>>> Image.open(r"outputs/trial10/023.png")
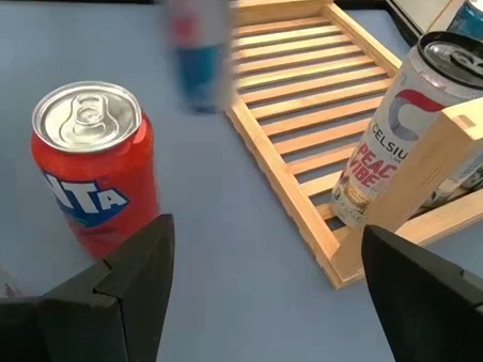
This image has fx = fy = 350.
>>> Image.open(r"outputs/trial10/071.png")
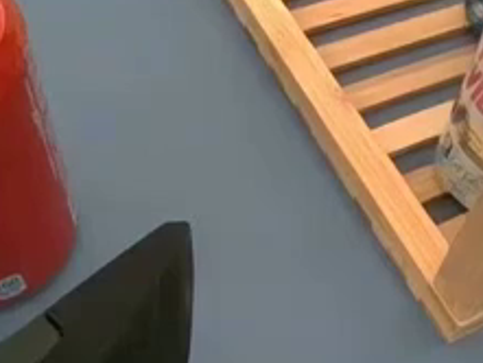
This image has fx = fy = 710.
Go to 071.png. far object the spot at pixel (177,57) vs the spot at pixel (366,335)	The spot at pixel (177,57)
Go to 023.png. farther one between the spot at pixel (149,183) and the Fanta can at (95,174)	The spot at pixel (149,183)
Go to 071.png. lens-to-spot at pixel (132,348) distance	3 inches
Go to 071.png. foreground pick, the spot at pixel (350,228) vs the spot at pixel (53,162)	The spot at pixel (53,162)
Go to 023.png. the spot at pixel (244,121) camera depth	14 inches
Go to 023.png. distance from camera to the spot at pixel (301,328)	10 inches
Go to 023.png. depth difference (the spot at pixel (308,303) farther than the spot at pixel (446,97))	3 inches
